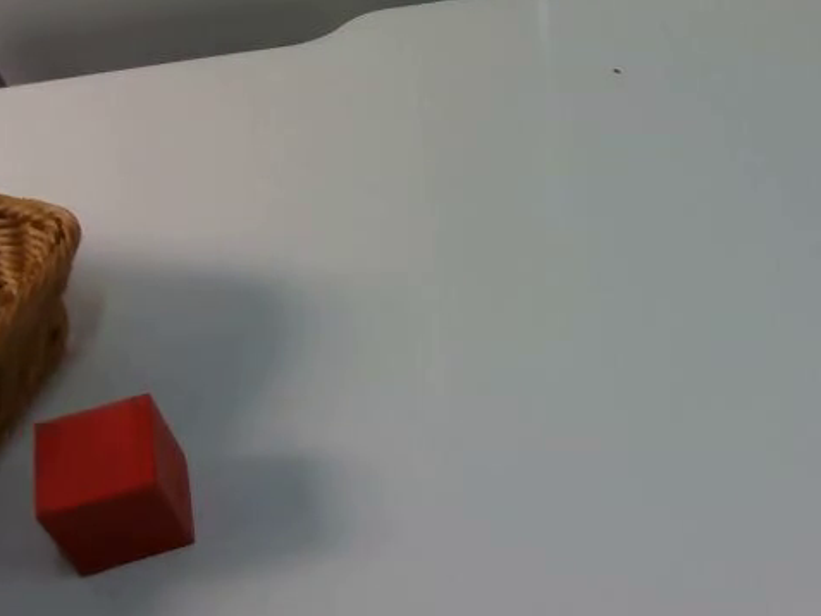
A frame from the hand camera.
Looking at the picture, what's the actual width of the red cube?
2.5 inches.
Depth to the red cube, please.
16.3 inches.
